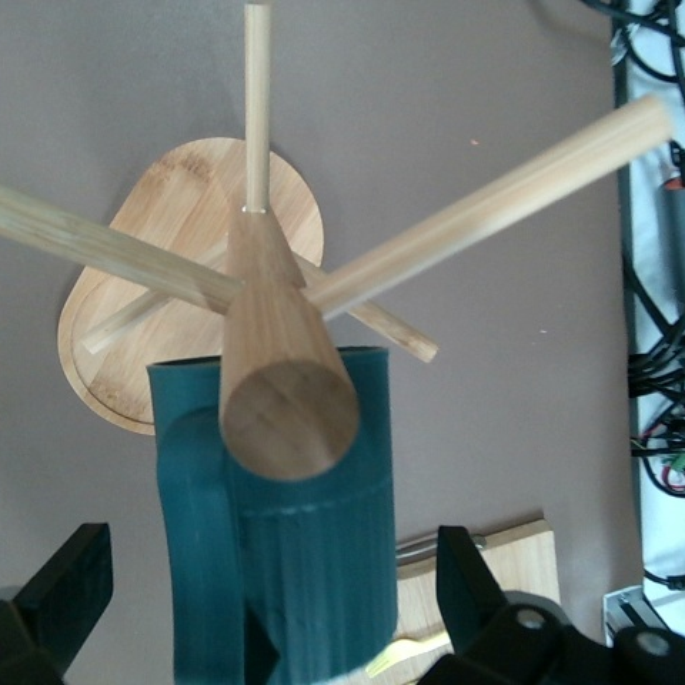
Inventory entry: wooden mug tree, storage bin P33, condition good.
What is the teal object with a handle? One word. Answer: Mug
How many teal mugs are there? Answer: There is one teal mug.
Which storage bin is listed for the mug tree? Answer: The mug tree is listed in storage bin P33.
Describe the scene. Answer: A wooden stand with several pegs rises from a grey surface, with a teal mug hanging at it and a rounded wooden board behind. Black gripper fingers show at the lower edge, near another wooden board with a yellow utensil on it. Black cables run along the right side.
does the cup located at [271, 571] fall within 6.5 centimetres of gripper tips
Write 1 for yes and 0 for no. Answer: 1
